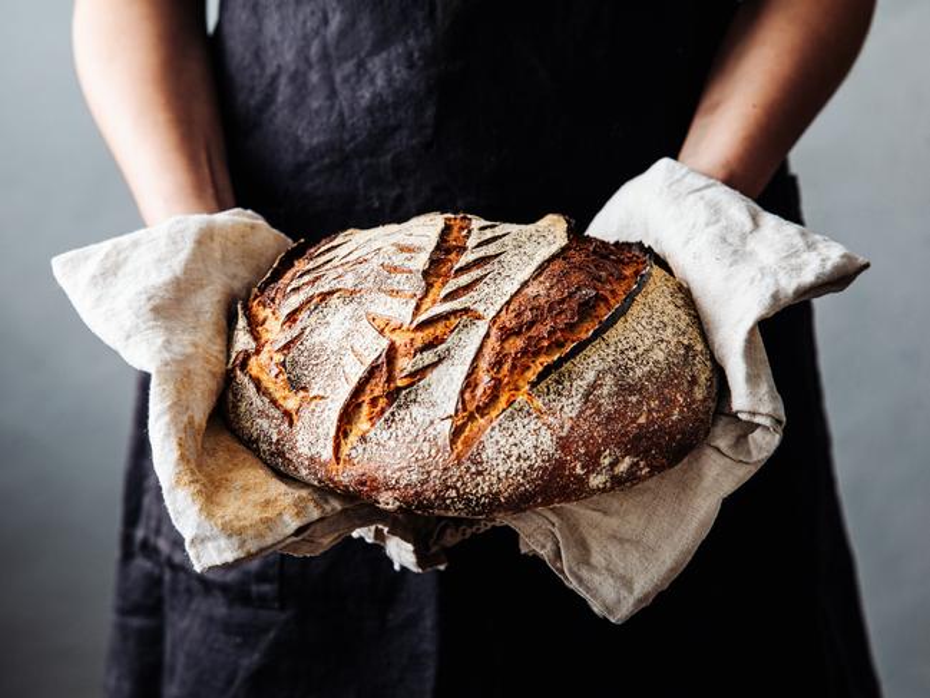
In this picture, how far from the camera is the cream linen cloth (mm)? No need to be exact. 930 mm
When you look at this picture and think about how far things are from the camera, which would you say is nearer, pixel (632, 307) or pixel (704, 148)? pixel (632, 307)
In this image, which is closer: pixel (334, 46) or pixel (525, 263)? pixel (525, 263)
